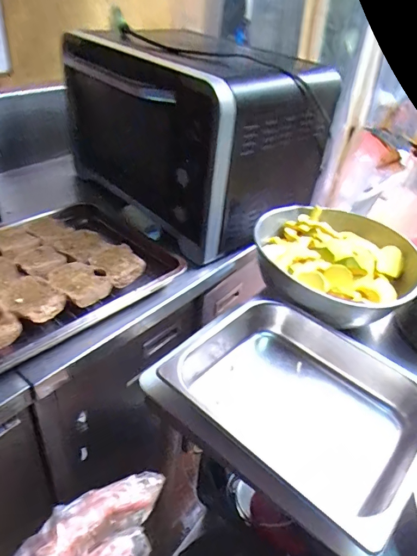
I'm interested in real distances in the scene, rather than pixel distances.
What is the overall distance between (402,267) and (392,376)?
245mm

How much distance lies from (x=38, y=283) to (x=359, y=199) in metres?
1.101

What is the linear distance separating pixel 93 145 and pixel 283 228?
1.715ft

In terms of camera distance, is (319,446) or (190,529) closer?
(319,446)

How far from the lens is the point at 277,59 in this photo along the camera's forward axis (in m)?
0.942

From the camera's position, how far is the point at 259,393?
2.122 ft

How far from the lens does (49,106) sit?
1048mm

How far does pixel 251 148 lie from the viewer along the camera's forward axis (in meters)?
0.743

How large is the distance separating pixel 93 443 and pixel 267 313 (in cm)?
45.3

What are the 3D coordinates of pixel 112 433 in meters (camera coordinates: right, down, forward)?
(-0.198, 0.321, 0.853)

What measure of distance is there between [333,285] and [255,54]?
572mm

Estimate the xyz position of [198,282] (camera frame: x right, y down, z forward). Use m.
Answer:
(-0.019, 0.009, 0.819)

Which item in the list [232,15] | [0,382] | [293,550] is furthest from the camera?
[232,15]

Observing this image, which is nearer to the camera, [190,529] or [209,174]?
[209,174]

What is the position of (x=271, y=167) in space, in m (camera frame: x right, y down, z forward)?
(0.125, -0.220, 0.823)

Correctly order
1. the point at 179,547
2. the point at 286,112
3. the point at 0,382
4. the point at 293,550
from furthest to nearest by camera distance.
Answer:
the point at 179,547 → the point at 293,550 → the point at 286,112 → the point at 0,382

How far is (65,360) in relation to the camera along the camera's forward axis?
0.624 metres

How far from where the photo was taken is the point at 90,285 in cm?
68.6

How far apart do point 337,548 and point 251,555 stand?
68.6 centimetres

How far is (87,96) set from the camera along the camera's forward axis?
0.916 m

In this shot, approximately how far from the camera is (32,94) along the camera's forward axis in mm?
1002

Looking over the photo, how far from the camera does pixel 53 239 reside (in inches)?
30.82

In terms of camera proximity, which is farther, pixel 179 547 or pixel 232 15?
pixel 232 15
